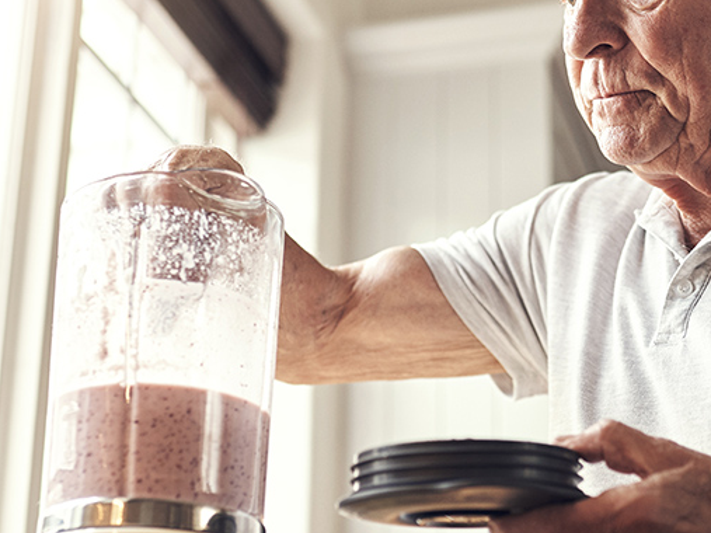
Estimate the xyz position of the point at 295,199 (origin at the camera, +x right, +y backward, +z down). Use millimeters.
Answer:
(-105, -2576, -118)

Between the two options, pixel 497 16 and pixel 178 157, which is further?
pixel 497 16

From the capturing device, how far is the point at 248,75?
249cm

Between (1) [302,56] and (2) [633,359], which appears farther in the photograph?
(1) [302,56]

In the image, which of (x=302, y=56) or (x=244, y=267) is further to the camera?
(x=302, y=56)

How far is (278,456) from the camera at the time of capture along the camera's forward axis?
245 cm

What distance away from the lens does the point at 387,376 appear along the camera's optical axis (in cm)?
148

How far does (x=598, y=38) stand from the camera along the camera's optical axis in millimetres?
1263

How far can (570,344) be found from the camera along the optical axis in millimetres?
1278

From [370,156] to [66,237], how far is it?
170 centimetres

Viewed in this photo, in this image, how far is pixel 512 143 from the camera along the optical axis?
261 cm

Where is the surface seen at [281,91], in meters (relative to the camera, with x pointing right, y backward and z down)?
(-0.13, -2.65, -0.32)

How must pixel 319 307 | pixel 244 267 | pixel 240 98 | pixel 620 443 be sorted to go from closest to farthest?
pixel 620 443 → pixel 244 267 → pixel 319 307 → pixel 240 98

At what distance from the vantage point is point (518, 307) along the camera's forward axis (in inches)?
55.0

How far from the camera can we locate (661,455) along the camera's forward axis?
0.87m

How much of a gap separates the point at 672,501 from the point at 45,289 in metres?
1.23

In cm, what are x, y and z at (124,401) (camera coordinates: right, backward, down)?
(-15, -93, 9)

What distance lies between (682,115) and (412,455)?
56 cm

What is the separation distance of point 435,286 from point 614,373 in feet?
0.86

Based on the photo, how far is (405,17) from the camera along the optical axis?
285cm

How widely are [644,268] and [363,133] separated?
1.54 meters

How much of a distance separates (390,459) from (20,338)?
3.96ft

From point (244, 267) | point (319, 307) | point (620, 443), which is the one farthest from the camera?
point (319, 307)
